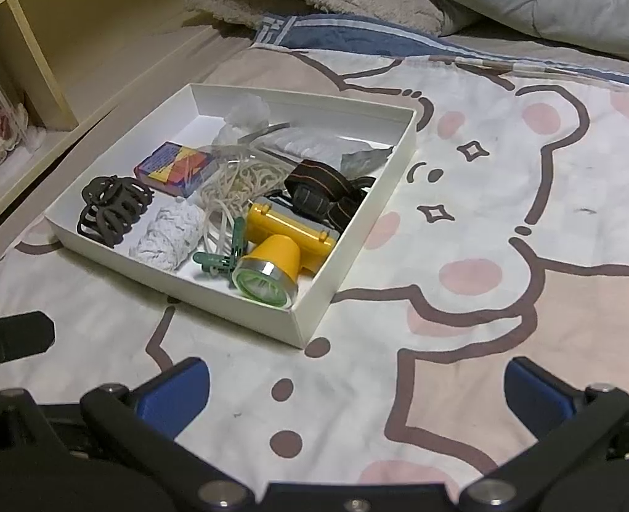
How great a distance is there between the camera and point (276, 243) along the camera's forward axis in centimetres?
35.7

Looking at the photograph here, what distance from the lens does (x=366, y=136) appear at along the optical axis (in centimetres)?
50.8

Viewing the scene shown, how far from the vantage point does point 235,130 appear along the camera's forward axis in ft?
1.661

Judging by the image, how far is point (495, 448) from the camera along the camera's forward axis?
0.249 meters

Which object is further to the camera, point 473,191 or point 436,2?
point 436,2

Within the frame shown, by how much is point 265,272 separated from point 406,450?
0.157m

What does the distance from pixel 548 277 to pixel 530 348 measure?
69 millimetres

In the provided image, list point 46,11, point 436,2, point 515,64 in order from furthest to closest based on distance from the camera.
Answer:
point 46,11
point 436,2
point 515,64

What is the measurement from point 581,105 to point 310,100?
31.4cm

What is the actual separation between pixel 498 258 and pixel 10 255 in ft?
1.704

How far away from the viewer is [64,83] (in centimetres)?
84.7

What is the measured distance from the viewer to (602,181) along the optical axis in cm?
37.5

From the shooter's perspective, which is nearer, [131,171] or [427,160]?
[427,160]

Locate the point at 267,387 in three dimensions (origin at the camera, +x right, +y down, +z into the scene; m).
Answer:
(-0.035, 0.094, 0.321)

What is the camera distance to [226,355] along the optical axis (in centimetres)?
34.8

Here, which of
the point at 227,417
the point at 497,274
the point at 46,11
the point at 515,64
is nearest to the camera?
the point at 227,417

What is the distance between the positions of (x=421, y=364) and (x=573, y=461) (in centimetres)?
25.1

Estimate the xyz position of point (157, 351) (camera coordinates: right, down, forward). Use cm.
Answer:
(-13.1, 7.9, 36.0)

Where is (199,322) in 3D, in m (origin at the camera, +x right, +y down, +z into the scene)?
(-0.097, 0.055, 0.375)

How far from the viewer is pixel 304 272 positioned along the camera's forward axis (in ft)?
1.276

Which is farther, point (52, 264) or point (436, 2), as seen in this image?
point (436, 2)

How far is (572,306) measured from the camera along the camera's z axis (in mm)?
302

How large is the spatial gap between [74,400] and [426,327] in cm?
29.5
